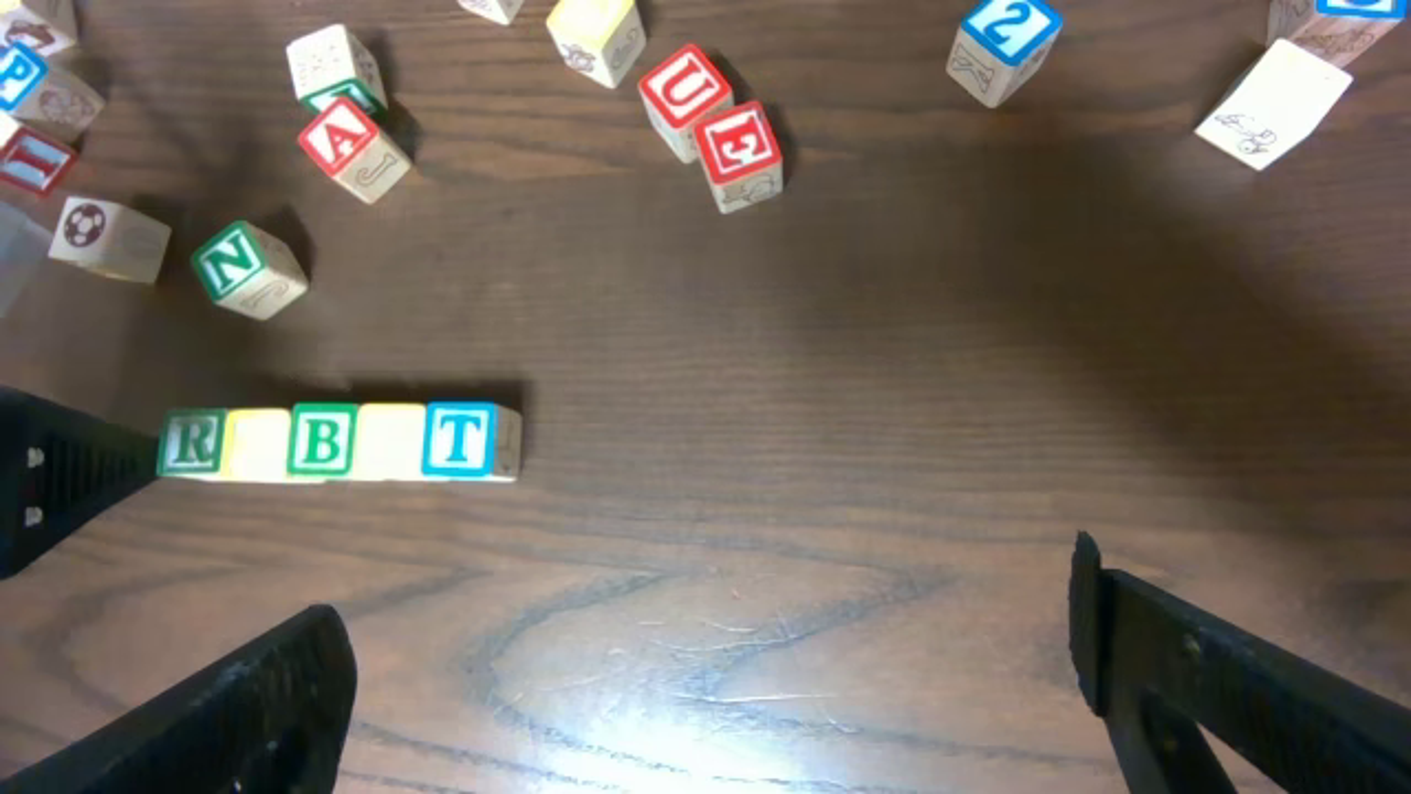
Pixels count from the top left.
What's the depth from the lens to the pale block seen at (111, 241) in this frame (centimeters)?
32.6
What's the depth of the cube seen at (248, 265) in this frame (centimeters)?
31.2
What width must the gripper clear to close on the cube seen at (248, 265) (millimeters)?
38
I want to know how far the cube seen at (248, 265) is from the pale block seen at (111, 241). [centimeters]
7.5
